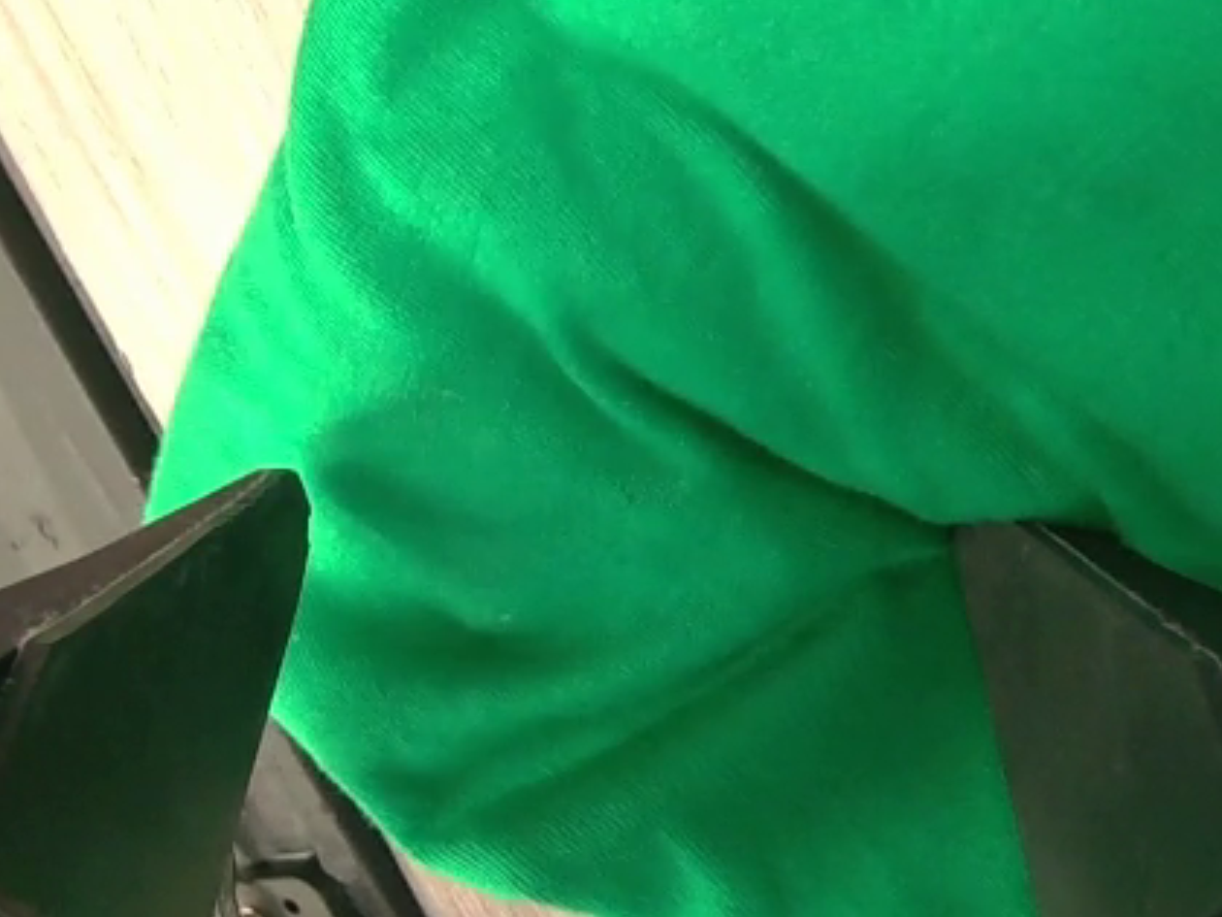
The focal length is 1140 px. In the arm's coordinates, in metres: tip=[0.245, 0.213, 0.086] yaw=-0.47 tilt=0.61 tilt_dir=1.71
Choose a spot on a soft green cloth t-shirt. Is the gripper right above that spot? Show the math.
Soft green cloth t-shirt: at (883, 103)
Spot straight below the gripper: (623, 500)
Gap right in the image ≈ 0.029 m
Gap up in the image ≈ 0.052 m
Image right, in the arm's axes = (cos(yaw), sin(yaw)) = (cos(-0.47), sin(-0.47)) = (0.892, -0.453)
Image up, in the arm's axes = (-sin(yaw), cos(yaw)) = (0.453, 0.892)
Move = gap right × image right + gap up × image up = 0.029 × (0.892, -0.453) + 0.052 × (0.453, 0.892) = (0.049, 0.033) m
Target = tip + move = (0.245, 0.213) + (0.049, 0.033) = (0.294, 0.246) m
Distance to move = √(0.049² + 0.033²) = 0.059 m
Lined up (within 0.02 m)? 0.059 ≥ 0.02, so no
